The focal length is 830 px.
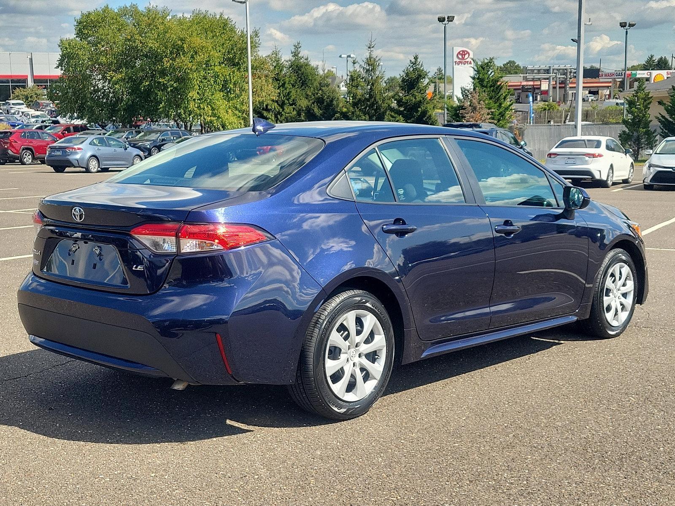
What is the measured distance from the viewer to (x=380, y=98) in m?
47.5

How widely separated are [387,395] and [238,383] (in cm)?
116

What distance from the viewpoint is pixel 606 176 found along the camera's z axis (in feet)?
76.6

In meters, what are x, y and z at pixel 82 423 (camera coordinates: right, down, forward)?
(-1.34, 0.89, 4.38)

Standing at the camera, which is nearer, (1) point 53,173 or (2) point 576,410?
(2) point 576,410

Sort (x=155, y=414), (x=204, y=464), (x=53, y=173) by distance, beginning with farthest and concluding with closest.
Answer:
(x=53, y=173)
(x=155, y=414)
(x=204, y=464)

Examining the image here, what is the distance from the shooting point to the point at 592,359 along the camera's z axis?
18.8ft

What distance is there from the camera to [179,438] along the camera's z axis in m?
4.17

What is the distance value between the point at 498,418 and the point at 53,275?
2.51 m

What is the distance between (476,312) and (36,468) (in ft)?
8.76

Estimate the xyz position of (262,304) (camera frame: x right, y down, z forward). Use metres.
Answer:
(-0.36, 0.25, 4.03)

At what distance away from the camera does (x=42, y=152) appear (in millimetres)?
37656

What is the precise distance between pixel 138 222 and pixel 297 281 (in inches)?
32.5

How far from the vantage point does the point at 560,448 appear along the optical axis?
407 centimetres

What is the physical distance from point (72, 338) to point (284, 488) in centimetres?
148

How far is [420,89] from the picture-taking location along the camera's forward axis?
152ft

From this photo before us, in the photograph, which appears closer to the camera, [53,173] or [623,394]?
[623,394]

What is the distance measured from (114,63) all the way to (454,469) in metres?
49.0

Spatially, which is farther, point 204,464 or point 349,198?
point 349,198

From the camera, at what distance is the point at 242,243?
4035 mm

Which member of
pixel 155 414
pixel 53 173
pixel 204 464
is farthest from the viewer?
pixel 53 173

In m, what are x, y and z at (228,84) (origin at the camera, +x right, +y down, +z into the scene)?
(-6.42, -9.88, 48.94)

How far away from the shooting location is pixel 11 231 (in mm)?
13078
